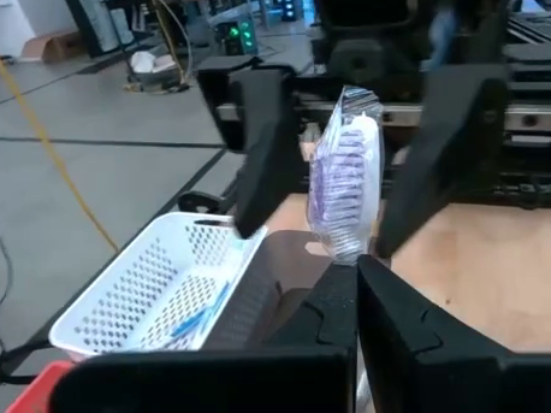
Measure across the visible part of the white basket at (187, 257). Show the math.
Real span ≈ 18.1 cm
Edges: (87, 289), (272, 275)
Span in the image = √((272 − 87)² + (289 − 275)²) = 186 px
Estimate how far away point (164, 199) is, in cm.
224.2
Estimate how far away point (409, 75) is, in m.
0.17
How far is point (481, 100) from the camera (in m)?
0.14
